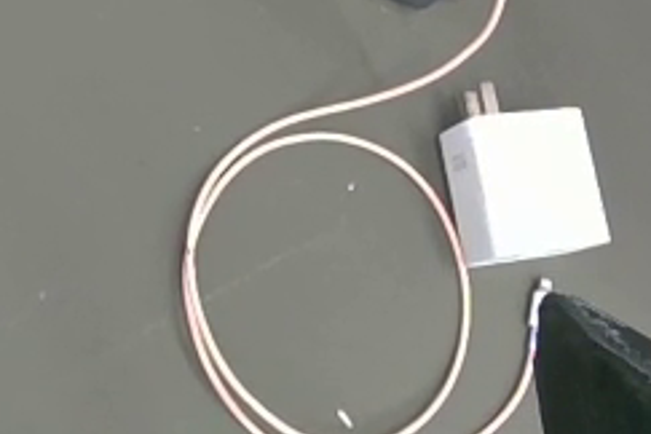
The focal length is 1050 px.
1. Width of the small adapter at x=521, y=172 please.
1) 0.058 meters
2) 0.025 meters
3) 0.088 meters
4) 0.038 meters
1
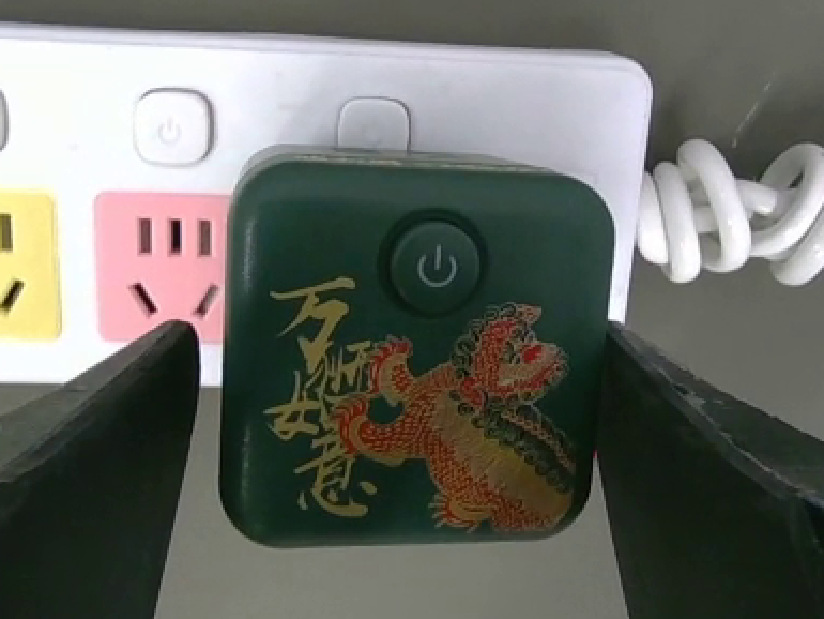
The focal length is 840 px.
2. Width of the dark green cube plug at x=416, y=335 please.
1) 0.105 meters
2) 0.057 meters
2
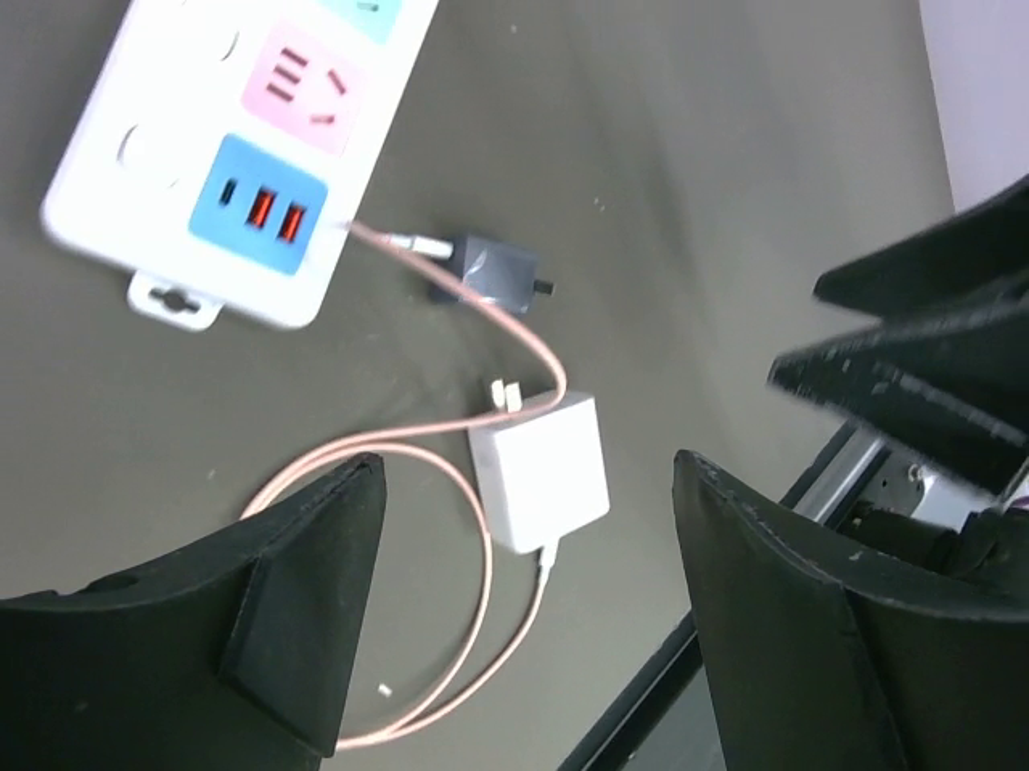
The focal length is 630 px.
3. Width of the white charger at x=541, y=474 please.
1) 0.013 meters
2) 0.027 meters
3) 0.057 meters
4) 0.119 meters
3
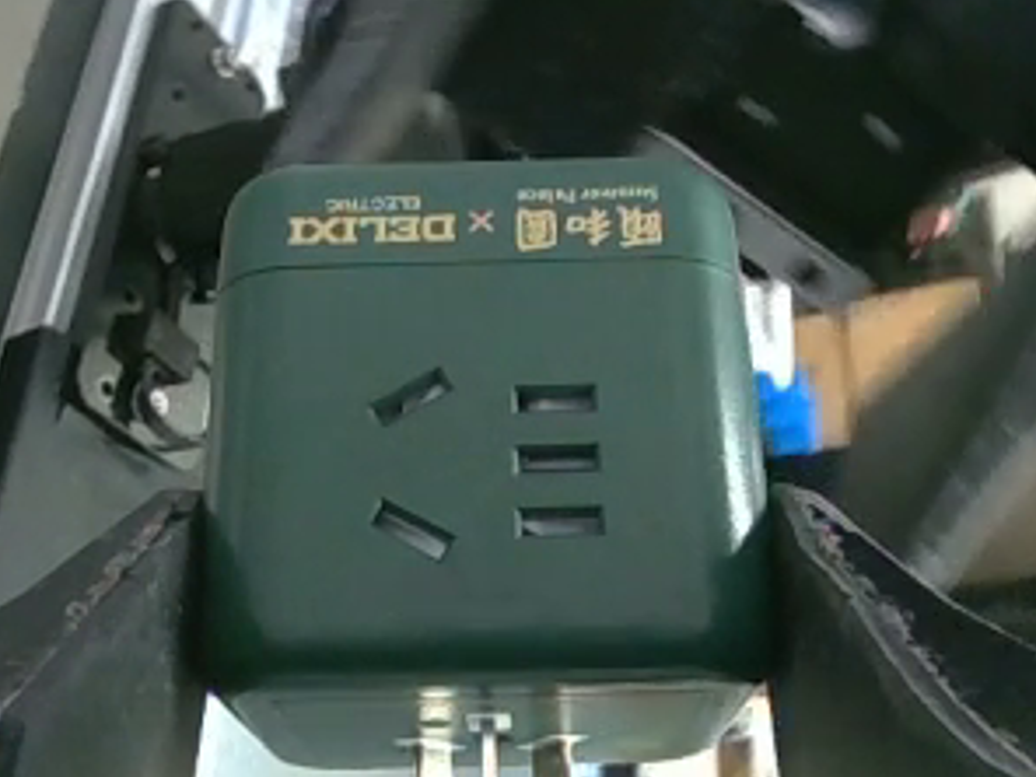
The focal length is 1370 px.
4. Width of the charger block at x=484, y=428 please.
1) 0.224 meters
2) 0.087 meters
3) 0.140 meters
4) 0.054 meters
4
